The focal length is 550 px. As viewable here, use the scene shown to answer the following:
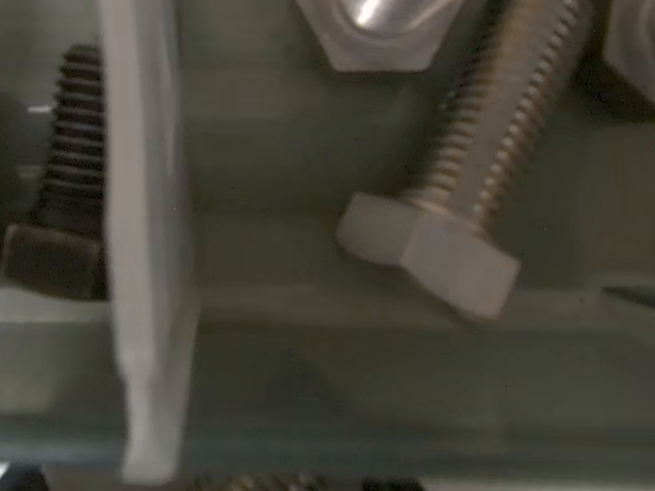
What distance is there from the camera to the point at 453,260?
0.083 m

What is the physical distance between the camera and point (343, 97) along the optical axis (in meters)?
0.098

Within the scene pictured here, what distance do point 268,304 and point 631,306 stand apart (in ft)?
0.206

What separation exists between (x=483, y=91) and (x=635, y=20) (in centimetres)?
2.7

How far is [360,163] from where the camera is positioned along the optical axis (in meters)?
0.100

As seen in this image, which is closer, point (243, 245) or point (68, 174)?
point (68, 174)

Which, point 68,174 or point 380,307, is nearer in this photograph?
point 68,174

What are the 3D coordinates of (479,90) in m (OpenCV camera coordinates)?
(0.022, -0.023, 0.090)

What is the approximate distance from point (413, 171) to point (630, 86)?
0.122 ft

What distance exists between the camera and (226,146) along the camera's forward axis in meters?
0.094

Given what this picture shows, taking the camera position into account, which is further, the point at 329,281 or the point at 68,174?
the point at 329,281

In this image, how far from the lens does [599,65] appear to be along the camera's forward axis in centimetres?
9.9

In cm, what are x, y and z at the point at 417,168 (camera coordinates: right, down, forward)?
(1.3, -1.2, 9.1)

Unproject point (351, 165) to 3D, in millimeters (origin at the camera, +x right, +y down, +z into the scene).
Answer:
(3, -13, 99)

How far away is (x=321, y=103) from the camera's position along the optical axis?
0.319ft

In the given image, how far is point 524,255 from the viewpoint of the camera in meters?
0.107

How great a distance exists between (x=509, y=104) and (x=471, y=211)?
0.054ft

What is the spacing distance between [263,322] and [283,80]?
40mm

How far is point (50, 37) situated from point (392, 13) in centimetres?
5.7

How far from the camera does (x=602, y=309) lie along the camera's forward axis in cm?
11.1

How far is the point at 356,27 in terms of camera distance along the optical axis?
3.44 inches
